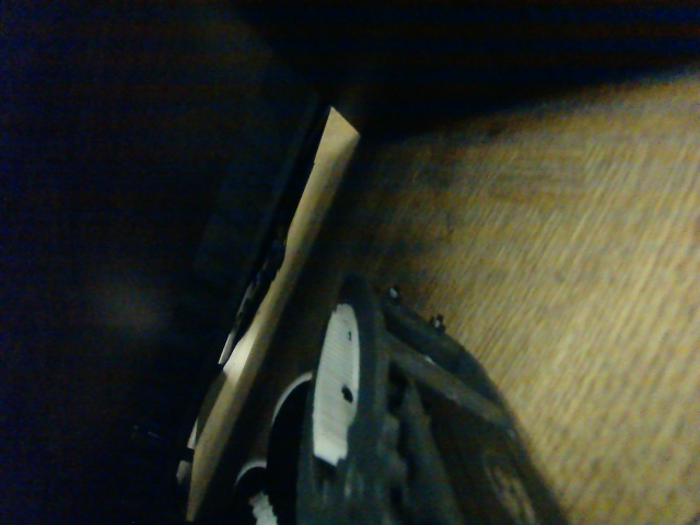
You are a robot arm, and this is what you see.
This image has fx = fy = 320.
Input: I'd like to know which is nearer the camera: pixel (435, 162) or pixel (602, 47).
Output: Pixel (602, 47)
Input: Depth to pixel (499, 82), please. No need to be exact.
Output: 12 cm
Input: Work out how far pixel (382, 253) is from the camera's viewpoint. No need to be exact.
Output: 16 cm
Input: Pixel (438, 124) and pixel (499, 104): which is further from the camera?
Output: Pixel (438, 124)
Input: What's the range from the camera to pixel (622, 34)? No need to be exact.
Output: 8 cm
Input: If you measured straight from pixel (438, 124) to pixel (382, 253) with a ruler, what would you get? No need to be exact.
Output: 7 cm
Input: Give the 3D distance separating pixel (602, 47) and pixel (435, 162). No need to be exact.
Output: 7 cm
